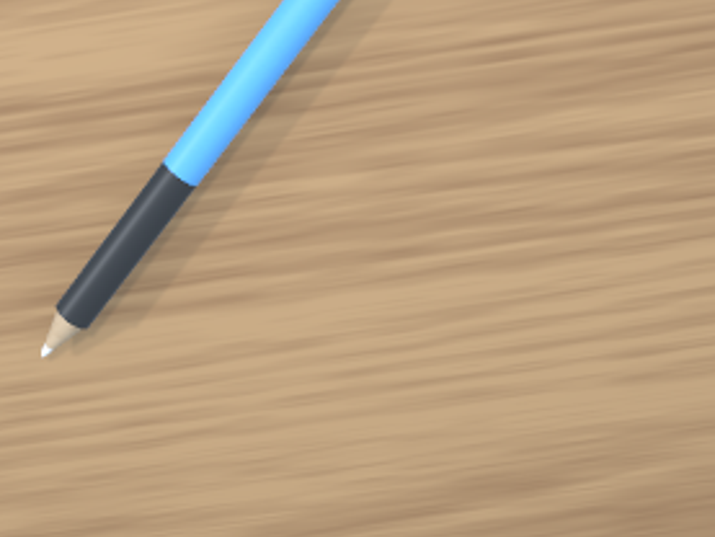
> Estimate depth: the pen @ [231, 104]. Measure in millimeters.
202
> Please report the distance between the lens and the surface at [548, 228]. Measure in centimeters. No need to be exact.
23
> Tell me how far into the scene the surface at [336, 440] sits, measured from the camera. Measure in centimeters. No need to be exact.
24
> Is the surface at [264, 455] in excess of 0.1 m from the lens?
Yes.
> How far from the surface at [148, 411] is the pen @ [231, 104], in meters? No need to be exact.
0.08
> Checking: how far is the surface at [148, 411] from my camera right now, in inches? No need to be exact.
9
